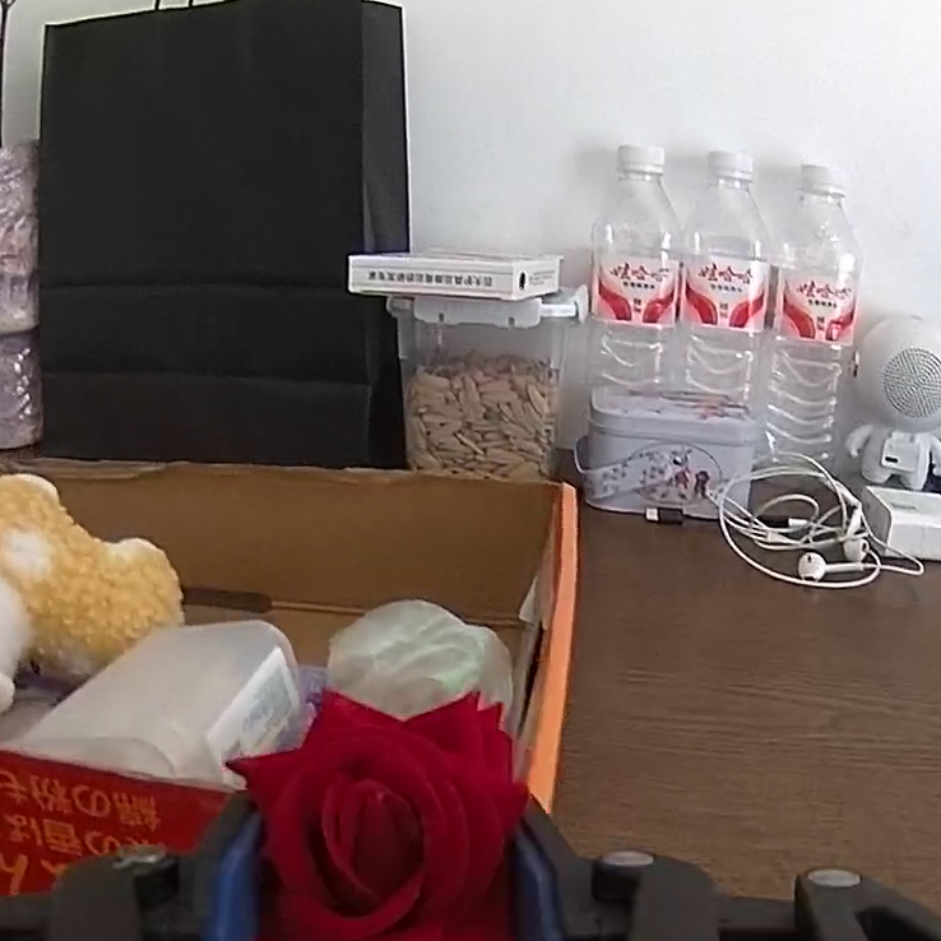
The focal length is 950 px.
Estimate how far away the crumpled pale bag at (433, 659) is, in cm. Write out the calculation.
Real size ≈ 6.0 cm
Edges: (328, 656), (512, 663)
Apparent size = √((512 − 328)² + (663 − 656)²) = 184 px
Distance from the camera = focal length × real size / apparent size = 950 × 6.0 / 184 = 31.0 cm
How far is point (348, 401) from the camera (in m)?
0.610
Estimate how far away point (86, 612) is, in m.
0.332
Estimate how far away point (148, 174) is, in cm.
58.8
